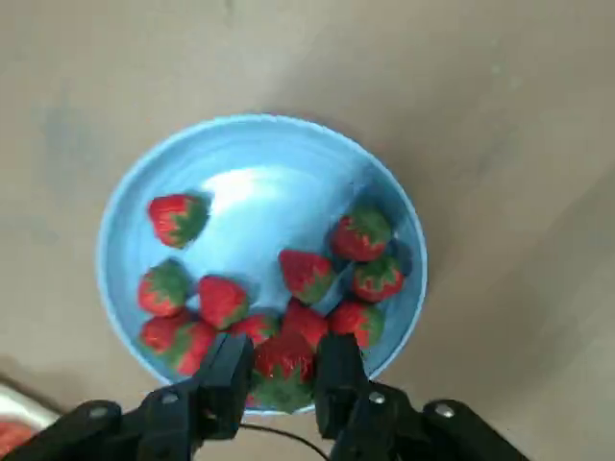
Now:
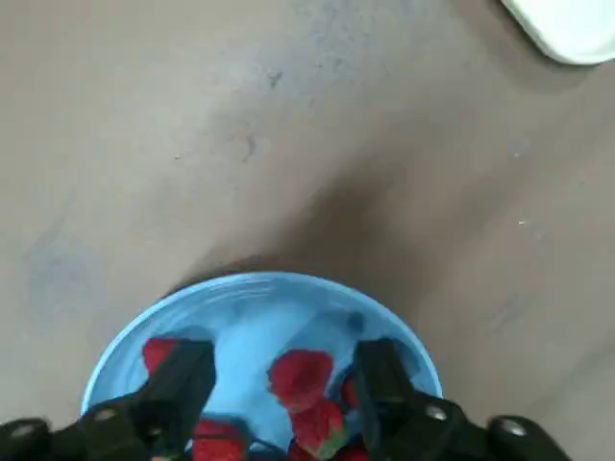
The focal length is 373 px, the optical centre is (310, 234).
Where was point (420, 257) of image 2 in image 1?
[398, 111]
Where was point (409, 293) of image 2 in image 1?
[390, 149]
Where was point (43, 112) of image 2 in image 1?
out of view
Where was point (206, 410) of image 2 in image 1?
[209, 271]
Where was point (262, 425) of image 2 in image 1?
[262, 285]
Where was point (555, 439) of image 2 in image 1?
[545, 299]
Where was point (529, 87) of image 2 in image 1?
out of view
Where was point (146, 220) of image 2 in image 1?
[141, 86]
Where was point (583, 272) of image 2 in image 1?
[564, 121]
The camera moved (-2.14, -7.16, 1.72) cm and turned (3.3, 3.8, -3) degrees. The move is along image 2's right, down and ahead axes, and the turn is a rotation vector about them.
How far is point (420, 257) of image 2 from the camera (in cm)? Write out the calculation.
Same point in image 1: (398, 111)
Lens distortion: small
Corrected for the turn = (398, 111) rotated by (-3.3, -3.8, 3) degrees = (377, 140)
Shift in y = 140 - 257 = -117 px
Pixels from centre = 140 - 234 = -94 px
Depth = (focal length * move down - pixels from centre * move ahead) / shift = (373 * (-7.16) - (-94) * 1.72) / (-117) = (-2670.68 - (-161.68)) / (-117) = -2509 / (-117) = 21.4 cm
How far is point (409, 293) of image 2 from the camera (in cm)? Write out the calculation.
Same point in image 1: (390, 149)
Lens distortion: small
Corrected for the turn = (390, 149) rotated by (-3.3, -3.8, 3) degrees = (367, 176)
Shift in y = 176 - 293 = -117 px
Pixels from centre = 176 - 234 = -58 px
Depth = (focal length * move down - pixels from centre * move ahead) / shift = (373 * (-7.16) - (-58) * 1.72) / (-117) = (-2670.68 - (-99.76)) / (-117) = -2570.92 / (-117) = 22.0 cm
